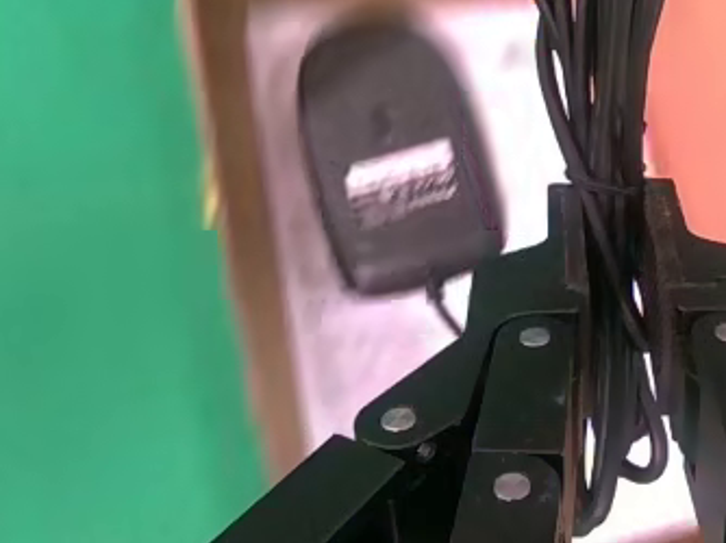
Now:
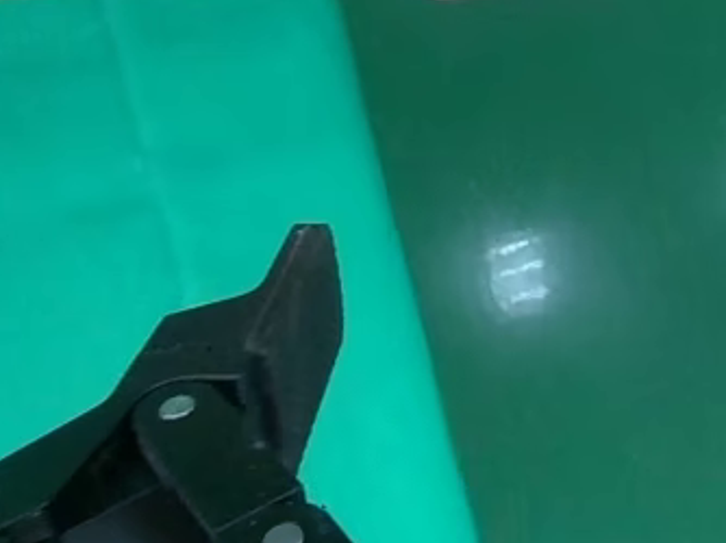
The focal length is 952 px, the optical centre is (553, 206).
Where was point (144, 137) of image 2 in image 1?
out of view
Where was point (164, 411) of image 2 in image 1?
on the gripper
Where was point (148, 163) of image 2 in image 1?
out of view
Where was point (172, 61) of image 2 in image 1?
out of view
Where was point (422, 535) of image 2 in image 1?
out of view
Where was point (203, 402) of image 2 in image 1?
on the gripper
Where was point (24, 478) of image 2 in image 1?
on the gripper
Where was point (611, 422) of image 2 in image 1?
out of view
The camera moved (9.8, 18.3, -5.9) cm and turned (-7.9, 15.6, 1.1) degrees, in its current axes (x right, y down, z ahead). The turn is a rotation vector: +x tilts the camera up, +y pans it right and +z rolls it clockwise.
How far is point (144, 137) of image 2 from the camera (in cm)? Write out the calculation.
Match in image 1: out of view, so can't triangulate
Depth by eye ≈ 40.0 cm
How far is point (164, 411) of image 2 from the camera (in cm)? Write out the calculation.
Match in image 1: it moves with the camera, so can't triangulate
Depth by eye ≈ 10.4 cm
